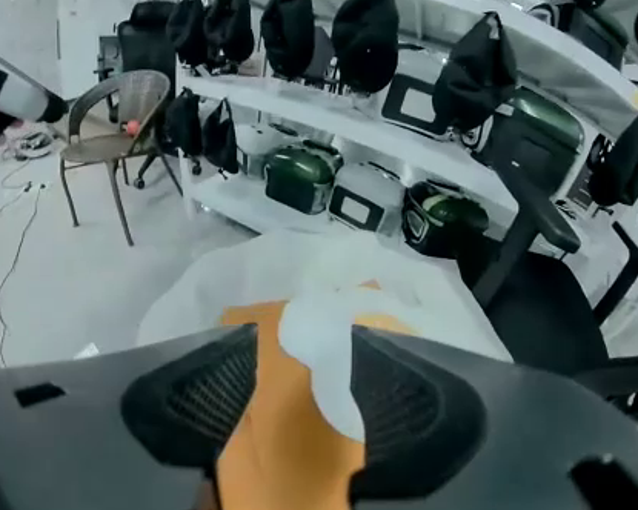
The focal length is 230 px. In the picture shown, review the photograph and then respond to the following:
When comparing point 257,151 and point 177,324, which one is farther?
point 257,151

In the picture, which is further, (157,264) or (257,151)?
(257,151)

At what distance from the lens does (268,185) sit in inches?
39.14

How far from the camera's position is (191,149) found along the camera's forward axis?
2.531 ft

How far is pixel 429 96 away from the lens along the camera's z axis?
57.2cm

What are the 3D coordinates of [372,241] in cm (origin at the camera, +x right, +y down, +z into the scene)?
(15.2, -3.5, 65.2)

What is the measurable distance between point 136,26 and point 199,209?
52.91 inches

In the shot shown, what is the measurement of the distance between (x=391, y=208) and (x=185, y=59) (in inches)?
36.25

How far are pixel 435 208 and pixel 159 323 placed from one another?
1.011 m

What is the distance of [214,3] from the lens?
0.388 m

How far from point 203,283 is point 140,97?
38.28 inches

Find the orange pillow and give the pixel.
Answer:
(277, 466)

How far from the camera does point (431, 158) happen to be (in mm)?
529

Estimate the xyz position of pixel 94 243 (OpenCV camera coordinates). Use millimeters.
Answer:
(-1012, -9, 801)

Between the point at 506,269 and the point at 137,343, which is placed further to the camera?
the point at 137,343

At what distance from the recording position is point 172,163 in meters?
1.404

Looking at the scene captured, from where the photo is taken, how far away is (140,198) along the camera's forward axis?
3.548 feet

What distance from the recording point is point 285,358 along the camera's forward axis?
1.400ft
